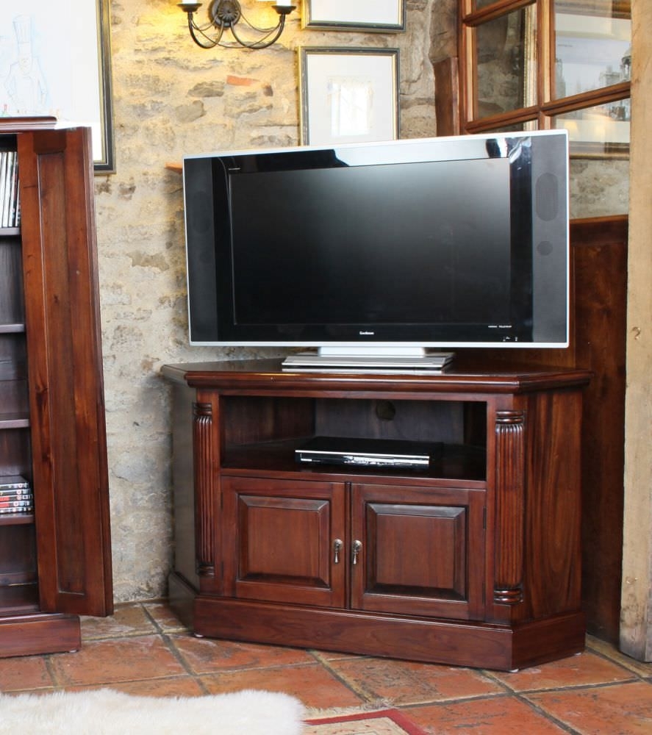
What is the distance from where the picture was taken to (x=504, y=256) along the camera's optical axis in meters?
2.80

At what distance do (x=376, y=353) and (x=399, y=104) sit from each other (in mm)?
1021

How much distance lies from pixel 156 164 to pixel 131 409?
863mm

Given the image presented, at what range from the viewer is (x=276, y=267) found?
3.05 meters

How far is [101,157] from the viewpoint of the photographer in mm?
3213

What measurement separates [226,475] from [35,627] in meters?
0.73

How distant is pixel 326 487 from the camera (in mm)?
2838

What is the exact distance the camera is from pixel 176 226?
3344 mm

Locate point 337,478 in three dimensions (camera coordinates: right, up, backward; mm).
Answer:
(35, -330, -2824)

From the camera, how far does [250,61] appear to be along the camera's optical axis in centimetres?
334

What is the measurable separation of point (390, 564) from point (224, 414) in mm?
761

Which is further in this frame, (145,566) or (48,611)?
(145,566)

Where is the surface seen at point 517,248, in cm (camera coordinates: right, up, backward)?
(56, 35, -278)

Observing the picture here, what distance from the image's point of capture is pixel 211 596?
298cm

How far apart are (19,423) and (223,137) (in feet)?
4.02

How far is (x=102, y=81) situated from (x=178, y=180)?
0.41m

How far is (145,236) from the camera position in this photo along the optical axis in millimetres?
3309

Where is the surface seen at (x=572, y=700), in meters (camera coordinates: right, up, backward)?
(0.65, -0.88, -2.49)

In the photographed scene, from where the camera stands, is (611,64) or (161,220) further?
(161,220)

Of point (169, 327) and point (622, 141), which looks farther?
point (169, 327)

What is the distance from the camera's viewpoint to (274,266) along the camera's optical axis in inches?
120
